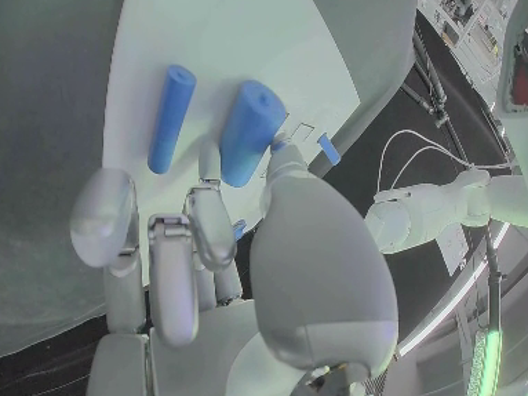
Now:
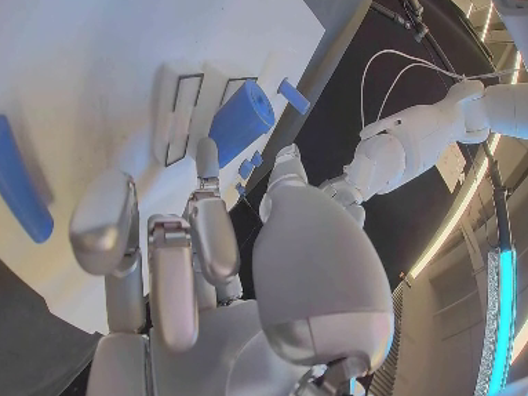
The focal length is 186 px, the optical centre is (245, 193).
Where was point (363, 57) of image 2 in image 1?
[386, 132]
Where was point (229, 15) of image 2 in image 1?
[310, 77]
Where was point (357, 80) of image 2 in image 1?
[379, 152]
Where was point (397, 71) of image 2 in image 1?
[414, 150]
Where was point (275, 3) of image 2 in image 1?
[335, 76]
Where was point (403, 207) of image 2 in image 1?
[401, 280]
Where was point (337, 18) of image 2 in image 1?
[370, 89]
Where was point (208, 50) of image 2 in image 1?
[292, 94]
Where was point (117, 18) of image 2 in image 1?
[264, 53]
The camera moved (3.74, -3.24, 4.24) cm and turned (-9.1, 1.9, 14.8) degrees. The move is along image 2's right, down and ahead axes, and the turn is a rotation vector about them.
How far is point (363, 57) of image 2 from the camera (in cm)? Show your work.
Match in image 1: (386, 132)
Lens distortion: too large to triangulate
Depth by eye ≈ 49.9 cm
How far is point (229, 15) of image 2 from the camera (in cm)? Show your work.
Match in image 1: (310, 77)
Lens distortion: too large to triangulate
Depth by eye ≈ 9.3 cm
